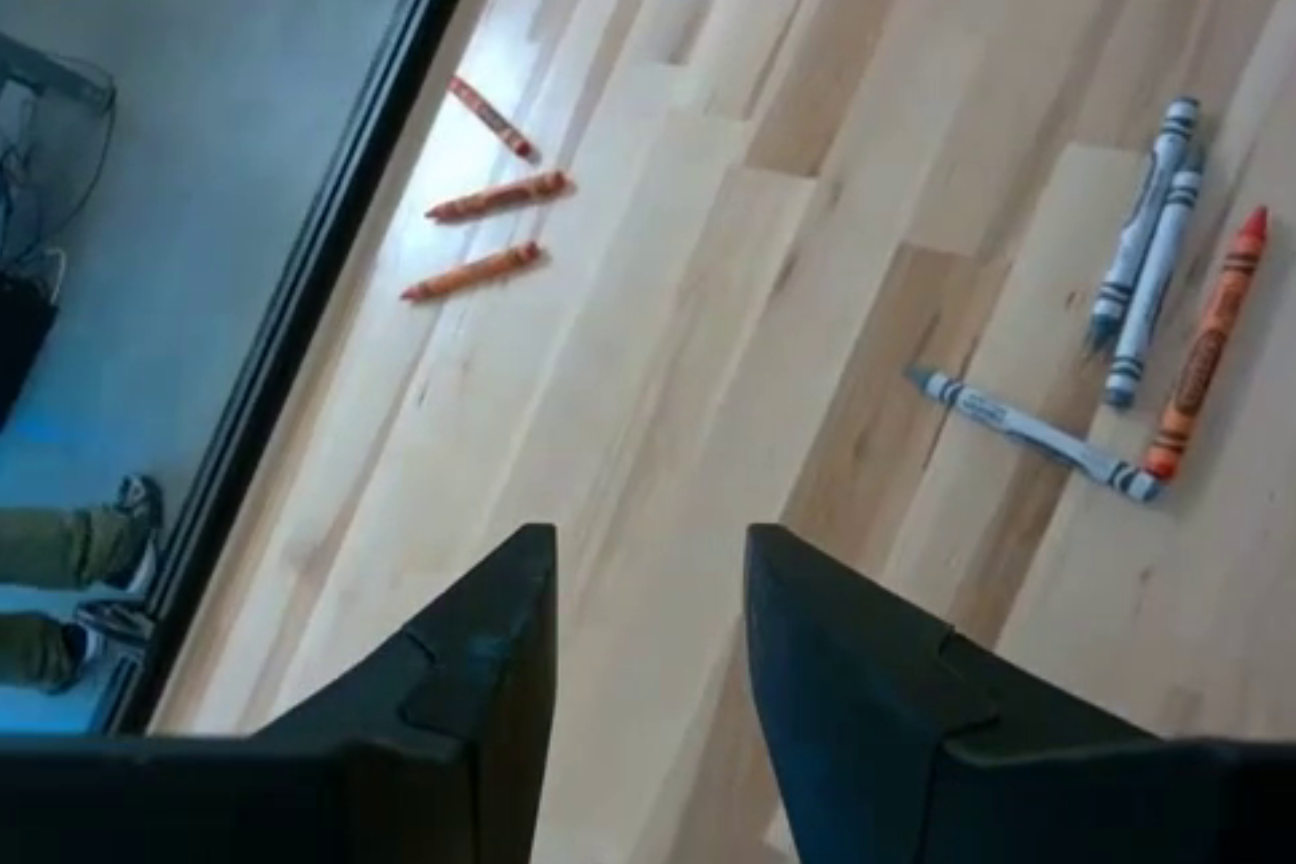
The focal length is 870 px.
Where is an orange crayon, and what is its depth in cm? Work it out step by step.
Position in the image: (1227, 299)
Opposite edges: (1156, 477), (1263, 207)
Apparent size = √((1263 - 1156)² + (477 - 207)²) = 290 px
Physical size ≈ 9.2 cm
Depth = focal length · physical size / apparent size = 870 · 9.2 / 290 = 27.6 cm
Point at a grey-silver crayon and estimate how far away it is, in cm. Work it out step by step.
Position in the image: (969, 401)
Opposite edges: (909, 370), (1158, 495)
Apparent size = √((1158 - 909)² + (495 - 370)²) = 279 px
Physical size ≈ 9.0 cm
Depth = focal length · physical size / apparent size = 870 · 9.0 / 279 = 28.1 cm
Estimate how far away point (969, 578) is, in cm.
30.0
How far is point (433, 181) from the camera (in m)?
0.503
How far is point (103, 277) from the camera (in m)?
2.572
